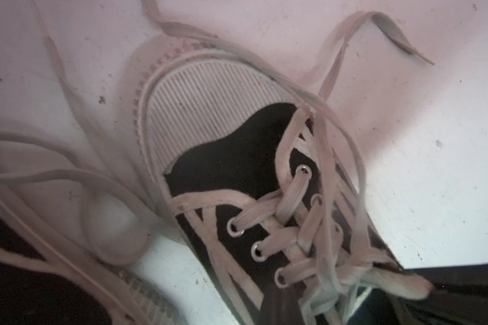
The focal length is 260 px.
- Let me know the depth of the shoe located at <22, 313>.
a. 3 inches b. 5 inches
- a
- What side-to-side motion aligns the claw with the shoe located at <22, 313>?
a. right: 3 inches b. left: 3 inches
- b
